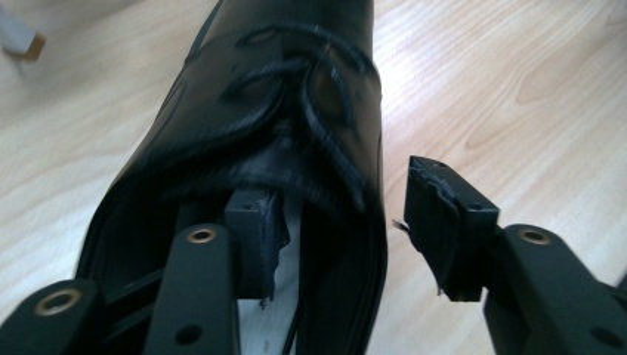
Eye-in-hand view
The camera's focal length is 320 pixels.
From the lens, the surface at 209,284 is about 58 mm away.
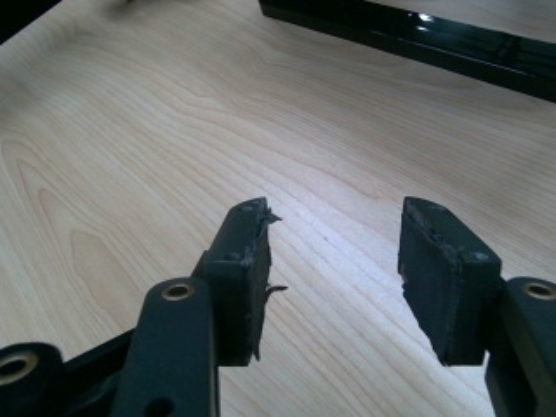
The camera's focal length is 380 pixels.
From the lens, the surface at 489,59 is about 204 mm away.
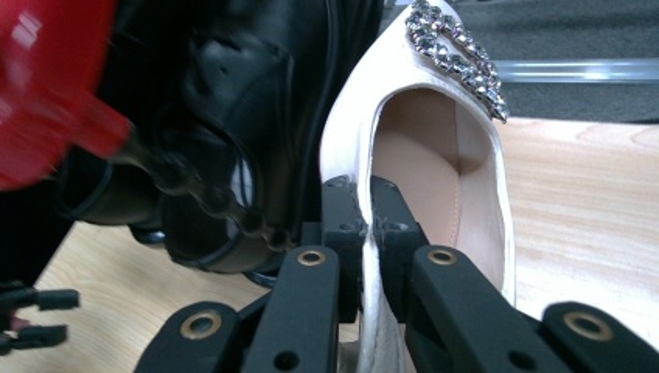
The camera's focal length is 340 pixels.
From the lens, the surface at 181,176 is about 135 mm away.
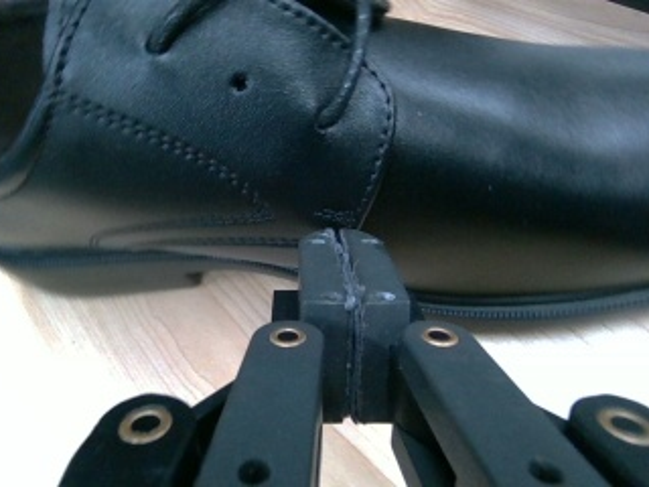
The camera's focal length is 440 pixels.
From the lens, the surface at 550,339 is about 133 mm away.
